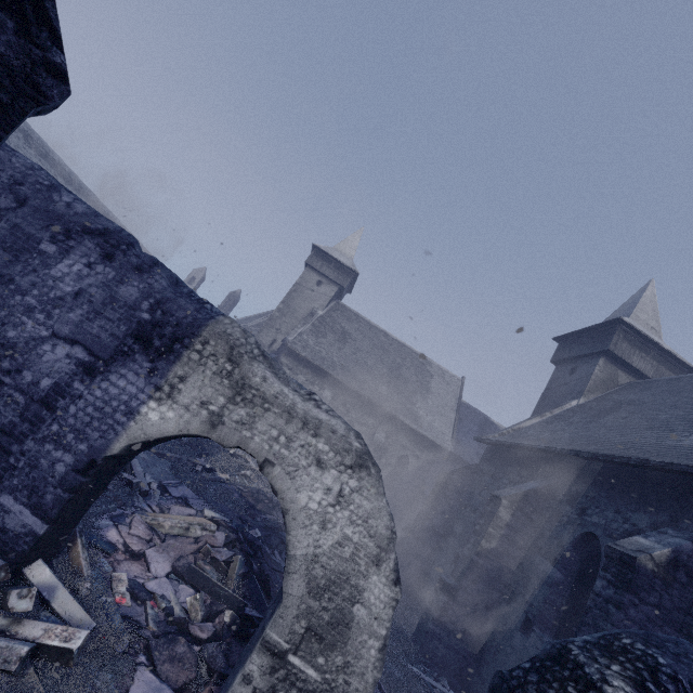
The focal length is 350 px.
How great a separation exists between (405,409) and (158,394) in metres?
20.6

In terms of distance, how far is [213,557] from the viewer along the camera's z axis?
7020 mm

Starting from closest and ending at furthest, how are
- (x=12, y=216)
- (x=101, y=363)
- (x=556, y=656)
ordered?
1. (x=556, y=656)
2. (x=101, y=363)
3. (x=12, y=216)

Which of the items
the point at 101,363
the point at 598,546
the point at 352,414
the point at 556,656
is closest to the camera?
the point at 556,656

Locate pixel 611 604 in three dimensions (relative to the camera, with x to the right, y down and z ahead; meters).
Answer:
(4.69, 4.57, 6.13)

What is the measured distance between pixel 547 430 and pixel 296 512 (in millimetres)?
12621

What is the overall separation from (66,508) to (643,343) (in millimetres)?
21218

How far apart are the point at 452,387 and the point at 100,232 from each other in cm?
2594

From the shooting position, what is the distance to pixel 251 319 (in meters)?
31.3

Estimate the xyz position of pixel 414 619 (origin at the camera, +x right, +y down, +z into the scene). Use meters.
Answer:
(2.39, 9.65, 12.23)

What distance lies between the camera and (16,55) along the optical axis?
2.61m

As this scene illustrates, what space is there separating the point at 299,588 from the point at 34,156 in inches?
1103

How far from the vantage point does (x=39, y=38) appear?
266 centimetres

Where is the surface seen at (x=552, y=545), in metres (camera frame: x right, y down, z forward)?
(5.54, 5.34, 9.31)

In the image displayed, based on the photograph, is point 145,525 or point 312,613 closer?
point 312,613

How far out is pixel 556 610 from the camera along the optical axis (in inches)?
336

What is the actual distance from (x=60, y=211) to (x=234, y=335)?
3319 mm

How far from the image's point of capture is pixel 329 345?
2494cm

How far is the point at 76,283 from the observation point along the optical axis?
5.00 m

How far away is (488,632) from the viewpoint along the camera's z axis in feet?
31.1

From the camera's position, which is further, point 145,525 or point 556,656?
point 145,525

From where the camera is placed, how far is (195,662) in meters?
4.79

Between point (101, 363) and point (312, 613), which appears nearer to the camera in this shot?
point (312, 613)
